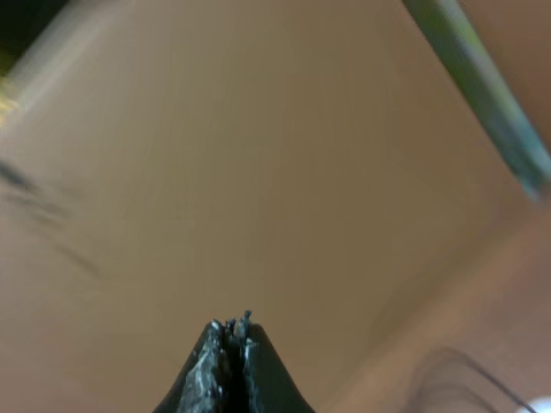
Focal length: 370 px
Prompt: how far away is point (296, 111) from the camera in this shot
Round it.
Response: 58 cm

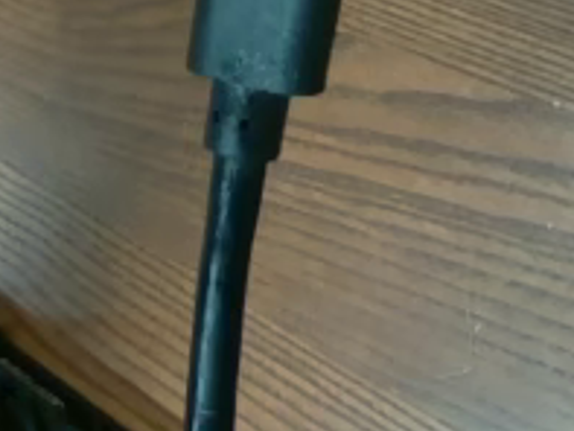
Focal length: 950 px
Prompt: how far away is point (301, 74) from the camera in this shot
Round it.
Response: 8 cm

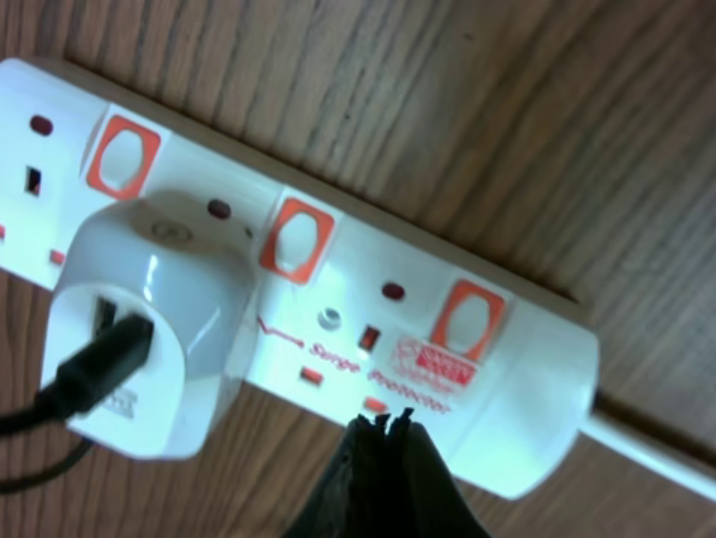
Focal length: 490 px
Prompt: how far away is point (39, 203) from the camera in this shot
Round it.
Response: 15 cm

